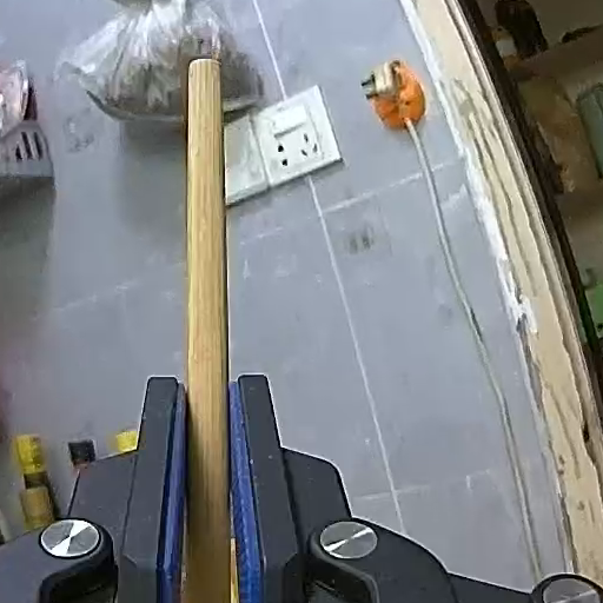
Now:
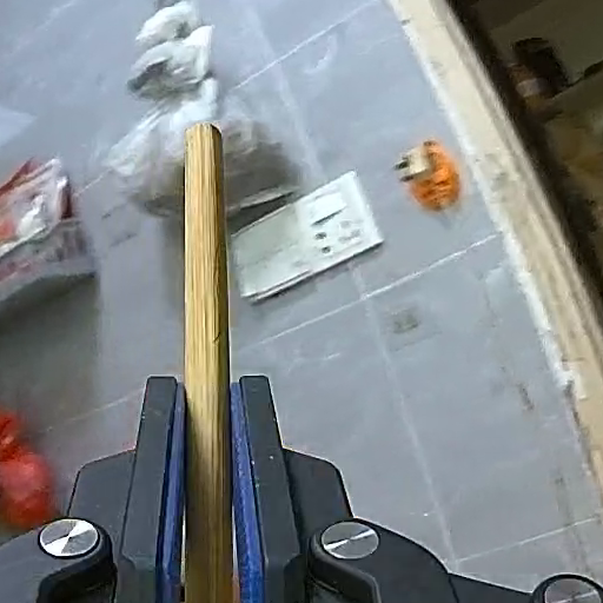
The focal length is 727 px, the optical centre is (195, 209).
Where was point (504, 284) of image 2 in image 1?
[463, 210]
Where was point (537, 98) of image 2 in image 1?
[513, 58]
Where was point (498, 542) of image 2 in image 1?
[441, 476]
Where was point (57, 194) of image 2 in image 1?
[19, 95]
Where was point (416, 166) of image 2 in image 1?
[382, 83]
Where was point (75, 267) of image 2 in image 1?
[32, 169]
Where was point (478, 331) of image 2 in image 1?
[433, 255]
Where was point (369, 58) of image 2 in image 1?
out of view
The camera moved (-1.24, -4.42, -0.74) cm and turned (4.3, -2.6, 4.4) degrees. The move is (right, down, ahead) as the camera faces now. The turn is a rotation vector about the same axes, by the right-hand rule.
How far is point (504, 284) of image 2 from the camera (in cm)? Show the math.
Match in image 1: (463, 210)
Lens distortion: too large to triangulate
Depth ~ 66.1 cm
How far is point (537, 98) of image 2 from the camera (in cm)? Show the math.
Match in image 1: (513, 58)
Lens distortion: too large to triangulate
Depth ~ 181.7 cm
